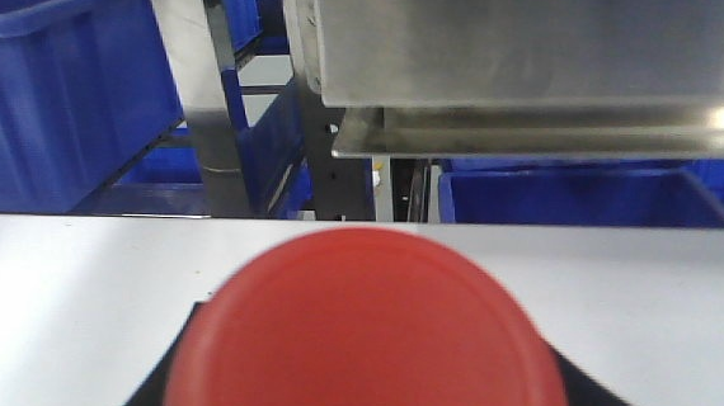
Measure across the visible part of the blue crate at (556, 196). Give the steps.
Actual span ≈ 36.6 cm
Edges: (440, 194), (716, 199)
Span in pixels = √((716 - 440)² + (199 - 194)²) = 276 px
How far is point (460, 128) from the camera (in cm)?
36.2
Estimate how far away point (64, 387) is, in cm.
34.0
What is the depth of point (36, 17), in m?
0.476
